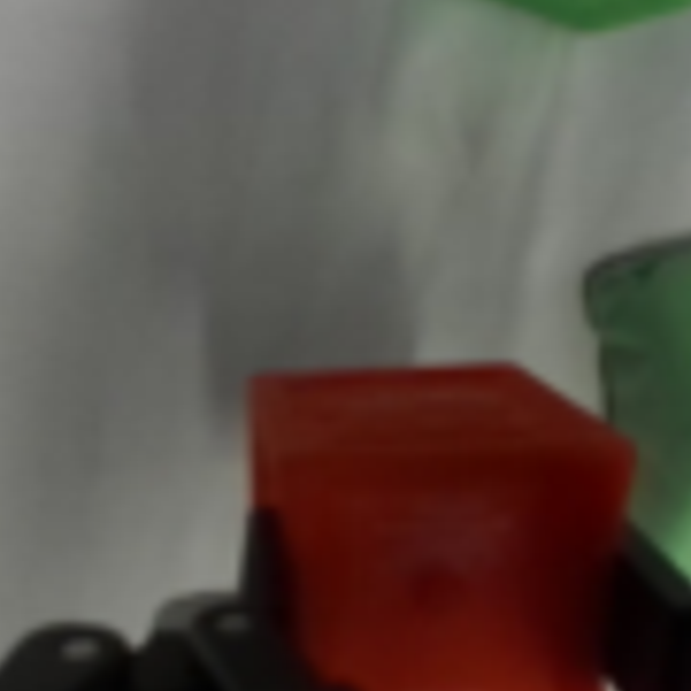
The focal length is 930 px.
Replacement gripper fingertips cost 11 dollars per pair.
distance camera the red cube near (433, 541)
Give it in centimetres. A rough figure will do.
approximately 14 centimetres
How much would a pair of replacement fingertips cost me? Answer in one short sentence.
A pair costs 11 dollars.
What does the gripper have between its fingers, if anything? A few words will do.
A red block
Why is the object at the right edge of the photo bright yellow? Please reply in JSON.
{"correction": "The object at the right edge is green, not bright yellow."}
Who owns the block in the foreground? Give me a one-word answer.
Unknown
